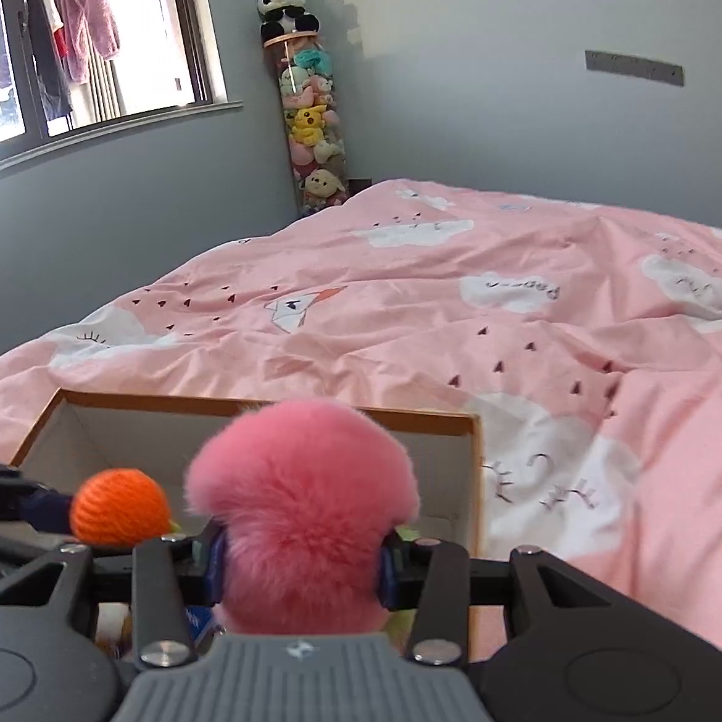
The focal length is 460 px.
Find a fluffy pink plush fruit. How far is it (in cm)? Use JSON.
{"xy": [308, 485], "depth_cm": 11.0}
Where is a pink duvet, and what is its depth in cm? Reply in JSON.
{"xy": [627, 355], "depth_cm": 42.8}
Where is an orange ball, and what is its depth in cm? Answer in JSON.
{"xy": [120, 508], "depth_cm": 16.7}
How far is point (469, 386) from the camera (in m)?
0.399
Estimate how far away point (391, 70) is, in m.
1.665
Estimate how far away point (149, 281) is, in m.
1.669
